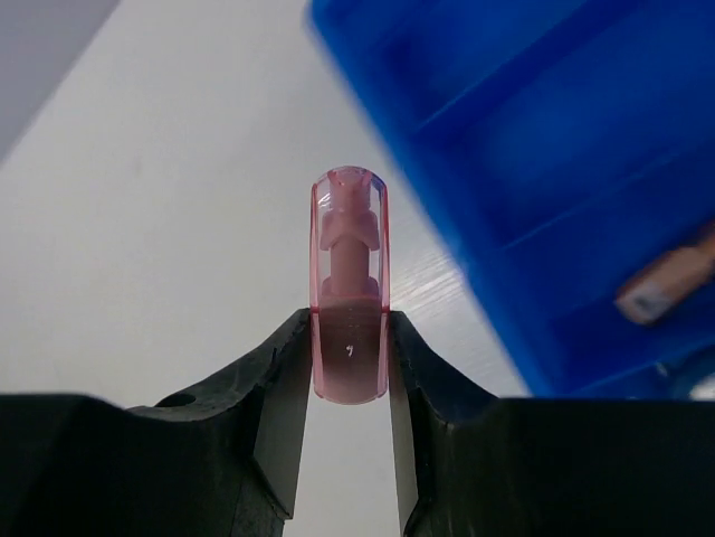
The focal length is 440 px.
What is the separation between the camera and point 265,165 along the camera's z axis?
1.199ft

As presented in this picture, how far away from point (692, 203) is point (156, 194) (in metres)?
0.429

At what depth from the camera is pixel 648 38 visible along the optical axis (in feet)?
0.787

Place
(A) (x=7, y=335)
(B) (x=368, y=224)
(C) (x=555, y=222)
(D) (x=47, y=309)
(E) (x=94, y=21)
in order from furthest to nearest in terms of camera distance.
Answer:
(A) (x=7, y=335), (D) (x=47, y=309), (E) (x=94, y=21), (C) (x=555, y=222), (B) (x=368, y=224)

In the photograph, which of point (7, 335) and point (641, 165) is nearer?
point (641, 165)

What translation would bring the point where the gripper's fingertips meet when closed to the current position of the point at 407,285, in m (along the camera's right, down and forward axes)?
(0.035, -0.004, 0.172)

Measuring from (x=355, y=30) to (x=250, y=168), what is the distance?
15.6 centimetres

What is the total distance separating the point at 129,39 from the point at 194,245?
21.3cm

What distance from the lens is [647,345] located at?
9.37 inches

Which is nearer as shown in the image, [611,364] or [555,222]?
[611,364]

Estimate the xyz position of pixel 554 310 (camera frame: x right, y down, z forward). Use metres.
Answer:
(0.118, 0.029, 0.276)

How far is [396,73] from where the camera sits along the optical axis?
0.995ft

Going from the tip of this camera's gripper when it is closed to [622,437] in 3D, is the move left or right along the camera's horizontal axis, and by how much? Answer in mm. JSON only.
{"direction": "right", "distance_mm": 25}

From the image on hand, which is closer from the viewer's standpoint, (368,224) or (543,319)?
(368,224)

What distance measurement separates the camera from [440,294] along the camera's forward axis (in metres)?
0.311

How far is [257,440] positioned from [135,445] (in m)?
0.032

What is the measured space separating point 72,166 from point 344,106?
0.347 metres

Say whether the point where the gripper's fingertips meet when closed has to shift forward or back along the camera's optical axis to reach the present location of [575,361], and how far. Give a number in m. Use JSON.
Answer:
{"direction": "forward", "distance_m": 0.108}

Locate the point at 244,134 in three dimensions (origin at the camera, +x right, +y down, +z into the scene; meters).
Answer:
(-0.105, -0.111, 0.372)

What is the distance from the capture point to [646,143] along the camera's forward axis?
9.69 inches

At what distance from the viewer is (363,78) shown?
0.766 feet

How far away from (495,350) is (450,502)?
0.867ft

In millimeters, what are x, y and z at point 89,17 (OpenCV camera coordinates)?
(-277, -247, 432)

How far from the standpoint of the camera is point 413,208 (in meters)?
0.313

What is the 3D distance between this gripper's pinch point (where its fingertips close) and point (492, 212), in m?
0.172

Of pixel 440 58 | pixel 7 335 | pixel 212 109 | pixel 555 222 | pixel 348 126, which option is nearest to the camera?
pixel 555 222

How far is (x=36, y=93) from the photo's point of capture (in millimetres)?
484
